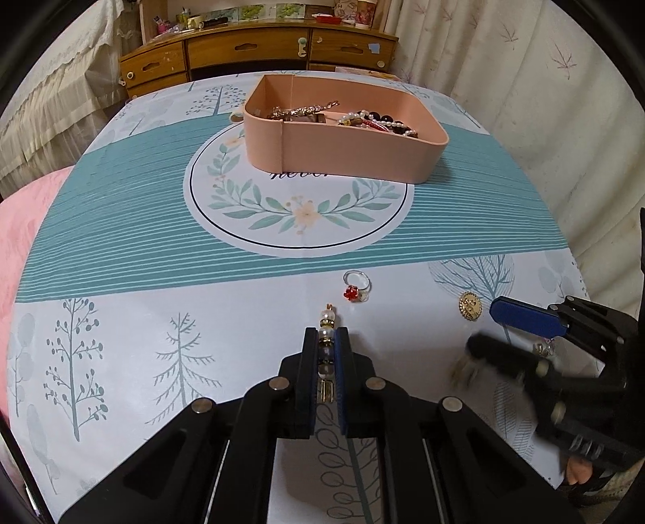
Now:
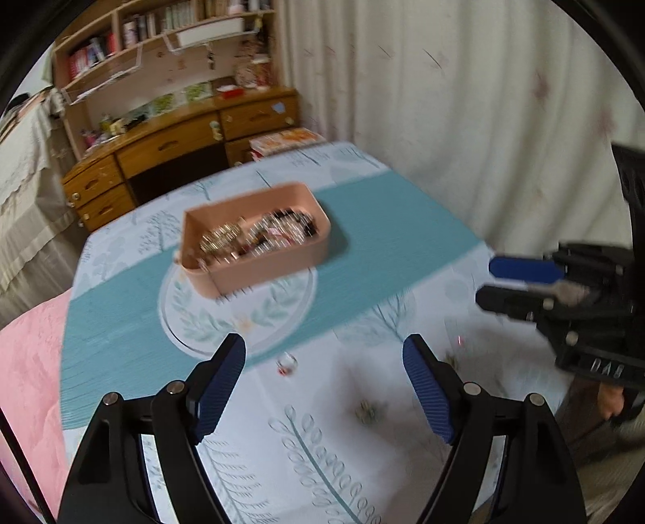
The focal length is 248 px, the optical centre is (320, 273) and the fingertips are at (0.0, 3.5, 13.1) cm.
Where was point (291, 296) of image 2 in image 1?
[378, 200]
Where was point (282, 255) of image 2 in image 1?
[384, 141]
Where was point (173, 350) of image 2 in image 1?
[187, 221]
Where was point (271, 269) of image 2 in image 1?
[361, 159]
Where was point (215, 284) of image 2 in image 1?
[282, 150]
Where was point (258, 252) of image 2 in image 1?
[354, 127]
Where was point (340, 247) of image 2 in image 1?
[442, 176]
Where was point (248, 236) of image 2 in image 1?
[332, 122]
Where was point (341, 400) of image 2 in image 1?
[421, 356]
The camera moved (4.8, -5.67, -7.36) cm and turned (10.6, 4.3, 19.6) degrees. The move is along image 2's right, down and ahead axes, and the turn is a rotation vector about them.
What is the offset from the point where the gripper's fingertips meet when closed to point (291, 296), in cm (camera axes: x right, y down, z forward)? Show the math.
In image 1: (378, 200)
Lens distortion: small
With the camera's turn undone = (378, 200) rotated by (-10.6, -4.3, -19.6) degrees = (338, 236)
Parallax in y = 236 − 296 = -60 px
Pixels from centre = 236 − 273 = -37 px
Depth = (focal length × move down − pixels from centre × move ahead) / parallax = (248 × (-5.67) − (-37) × (-7.36)) / (-60) = (-1406.16 − 272.32) / (-60) = -1678.48 / (-60) = 28.0 cm
Right of the camera = (x − centre x) × depth / focal length = (291 − 320) × 28.0 / 248 = -3.3 cm
Down from the camera = (y − centre y) × depth / focal length = (296 − 273) × 28.0 / 248 = 2.6 cm
Offset = (right, down, depth) − fingertips = (-3.3, 2.6, 28.0) − (0.0, 3.5, 13.1) = (-3.3, -0.9, 14.9) cm
Is that point where the fingertips would close? no
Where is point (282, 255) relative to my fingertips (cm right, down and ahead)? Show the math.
In image 1: (384, 141)
Lens distortion: too large to triangulate
Depth ≈ 25.7 cm
Right of the camera = (x − centre x) × depth / focal length = (282 − 320) × 25.7 / 248 = -3.9 cm
Down from the camera = (y − centre y) × depth / focal length = (255 − 273) × 25.7 / 248 = -1.9 cm
Offset = (right, down, depth) − fingertips = (-3.9, -1.9, 25.7) − (0.0, 3.5, 13.1) = (-3.9, -5.4, 12.6) cm
Is that point where the fingertips would close? no
